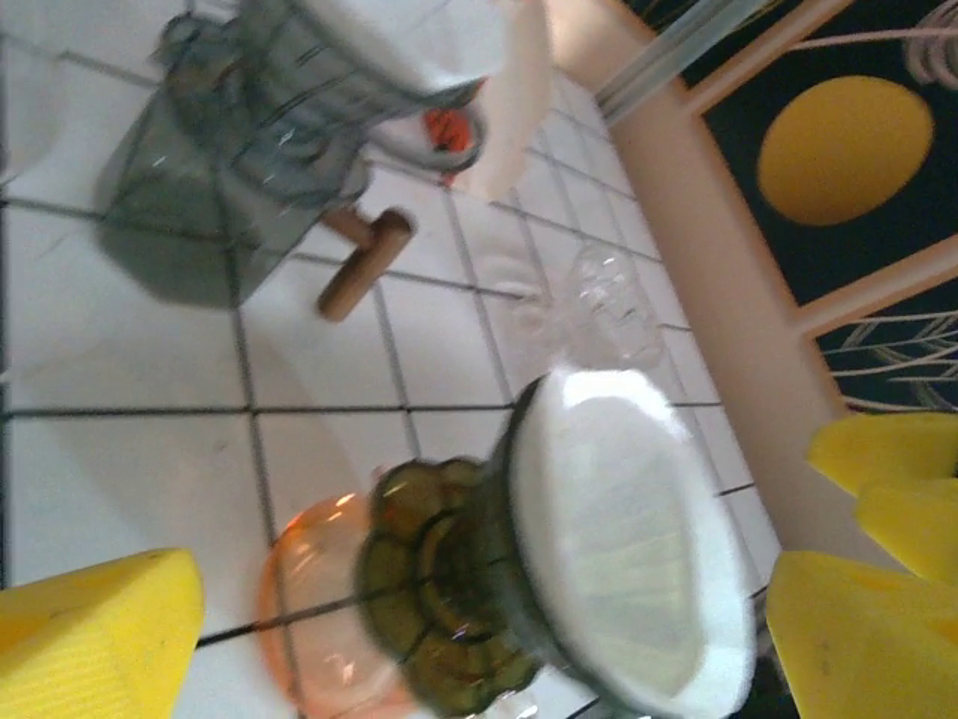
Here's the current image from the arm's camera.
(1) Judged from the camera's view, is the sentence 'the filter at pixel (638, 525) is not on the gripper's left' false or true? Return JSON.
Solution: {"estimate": "true"}
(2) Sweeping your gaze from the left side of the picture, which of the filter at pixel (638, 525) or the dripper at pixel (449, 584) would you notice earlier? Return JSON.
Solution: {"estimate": "the dripper"}
